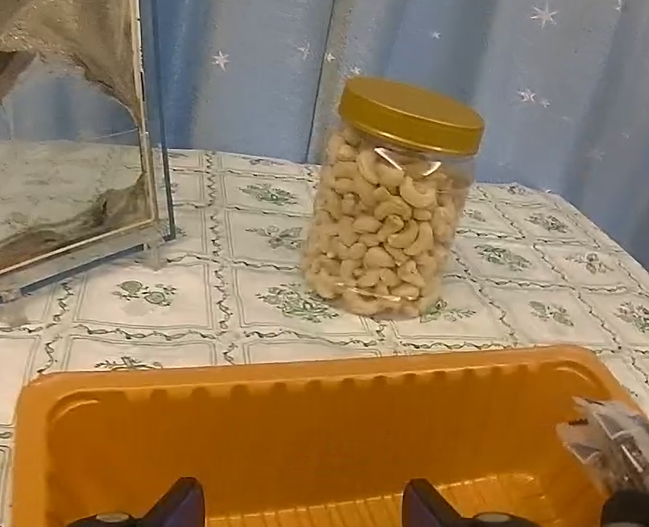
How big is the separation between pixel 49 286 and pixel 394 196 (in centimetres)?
22.0

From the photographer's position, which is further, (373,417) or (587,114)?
(587,114)

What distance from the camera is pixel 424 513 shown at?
0.366 ft

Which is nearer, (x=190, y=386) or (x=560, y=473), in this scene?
(x=190, y=386)

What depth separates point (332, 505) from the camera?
254 mm

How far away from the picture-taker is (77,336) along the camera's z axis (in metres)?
0.32

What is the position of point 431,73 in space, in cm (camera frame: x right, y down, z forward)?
(12.8, -22.9, 68.9)

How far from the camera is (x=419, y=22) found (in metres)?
0.66

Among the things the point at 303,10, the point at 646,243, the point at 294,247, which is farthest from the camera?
the point at 646,243

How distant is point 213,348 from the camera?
0.33 m

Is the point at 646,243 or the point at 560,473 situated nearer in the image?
the point at 560,473

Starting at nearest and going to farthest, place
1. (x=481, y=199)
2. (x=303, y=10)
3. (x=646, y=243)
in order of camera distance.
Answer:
(x=303, y=10) → (x=481, y=199) → (x=646, y=243)

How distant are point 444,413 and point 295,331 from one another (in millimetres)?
125

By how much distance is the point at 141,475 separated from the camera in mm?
219

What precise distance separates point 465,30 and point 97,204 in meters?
0.50

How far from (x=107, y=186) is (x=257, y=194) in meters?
0.18

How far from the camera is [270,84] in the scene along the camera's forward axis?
23.31 inches

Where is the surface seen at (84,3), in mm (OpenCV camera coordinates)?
(-141, -161, 320)

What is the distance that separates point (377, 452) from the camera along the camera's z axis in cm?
25.4

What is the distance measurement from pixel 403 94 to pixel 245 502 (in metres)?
0.27

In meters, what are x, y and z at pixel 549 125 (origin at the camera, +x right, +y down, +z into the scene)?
(0.273, -0.175, 0.690)

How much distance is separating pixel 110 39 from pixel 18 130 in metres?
0.08

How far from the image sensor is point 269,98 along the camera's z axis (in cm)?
60.0
